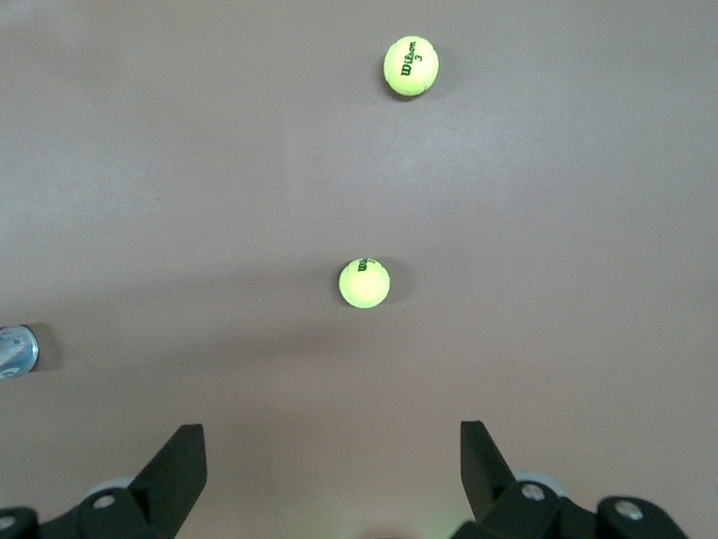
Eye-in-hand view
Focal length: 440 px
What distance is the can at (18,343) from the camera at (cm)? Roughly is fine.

63 cm

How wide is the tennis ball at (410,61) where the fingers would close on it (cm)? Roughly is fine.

7 cm

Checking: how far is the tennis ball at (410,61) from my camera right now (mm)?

519 mm

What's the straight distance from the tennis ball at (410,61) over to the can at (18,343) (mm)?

677 mm

